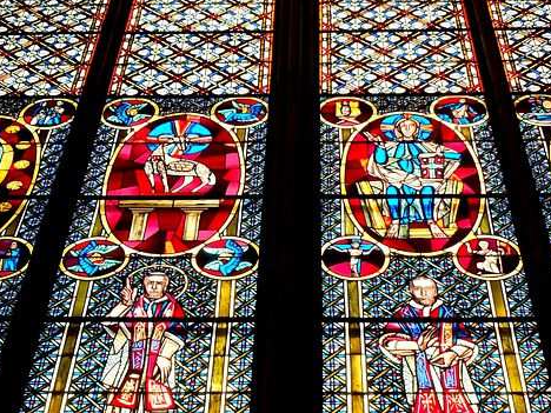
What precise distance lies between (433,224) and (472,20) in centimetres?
189

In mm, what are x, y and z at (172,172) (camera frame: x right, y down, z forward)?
(-460, -153, 5199)

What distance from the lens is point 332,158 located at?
5.26 m

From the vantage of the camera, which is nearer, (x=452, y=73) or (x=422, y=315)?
(x=422, y=315)

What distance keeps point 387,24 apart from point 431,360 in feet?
8.86

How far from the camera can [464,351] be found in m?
4.18

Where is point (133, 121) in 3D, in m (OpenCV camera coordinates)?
(-0.68, -0.41, 5.60)

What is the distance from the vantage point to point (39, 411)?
4.02m

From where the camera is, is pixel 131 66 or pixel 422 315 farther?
pixel 131 66

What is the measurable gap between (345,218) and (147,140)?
1143mm

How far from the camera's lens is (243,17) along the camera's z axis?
21.2ft

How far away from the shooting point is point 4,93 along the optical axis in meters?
5.83

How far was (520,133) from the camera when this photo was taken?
5.37m

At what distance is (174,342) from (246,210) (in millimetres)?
860

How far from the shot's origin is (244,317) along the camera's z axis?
14.3 feet

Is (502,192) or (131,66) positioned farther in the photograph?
(131,66)

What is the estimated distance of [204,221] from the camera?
489 cm

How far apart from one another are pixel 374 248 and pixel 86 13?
2.69m

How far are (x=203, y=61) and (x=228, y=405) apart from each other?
251 centimetres

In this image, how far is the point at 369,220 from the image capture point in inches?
190

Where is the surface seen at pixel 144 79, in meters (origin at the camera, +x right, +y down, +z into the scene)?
(-0.67, -0.65, 5.93)
